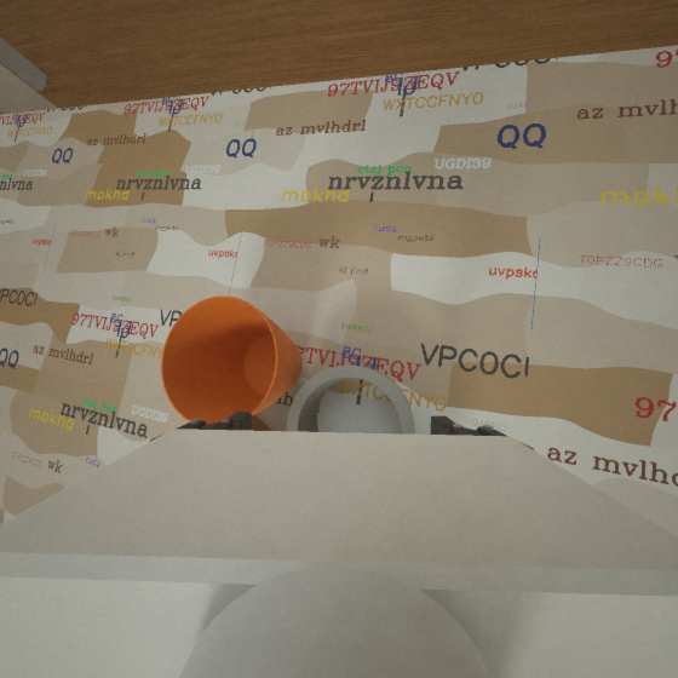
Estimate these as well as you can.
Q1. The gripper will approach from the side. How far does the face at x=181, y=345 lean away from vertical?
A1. 8°

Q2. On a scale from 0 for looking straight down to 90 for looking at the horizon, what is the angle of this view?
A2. 15°

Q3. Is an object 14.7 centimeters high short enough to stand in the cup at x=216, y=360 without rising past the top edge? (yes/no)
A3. No

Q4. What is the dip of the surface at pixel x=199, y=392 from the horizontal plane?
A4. 81°

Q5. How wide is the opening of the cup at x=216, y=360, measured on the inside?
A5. 8.7 centimeters

